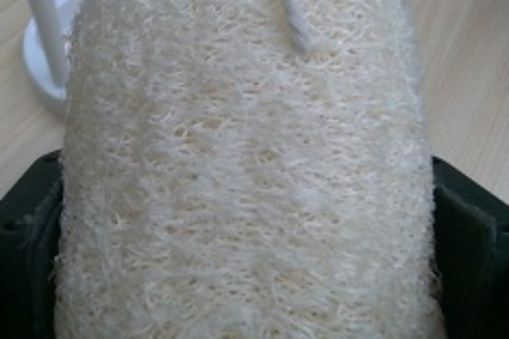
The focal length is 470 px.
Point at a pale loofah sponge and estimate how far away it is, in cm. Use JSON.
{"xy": [246, 277], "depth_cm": 6.1}
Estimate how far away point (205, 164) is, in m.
0.065
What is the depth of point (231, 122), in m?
0.066
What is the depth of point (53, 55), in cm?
16.5
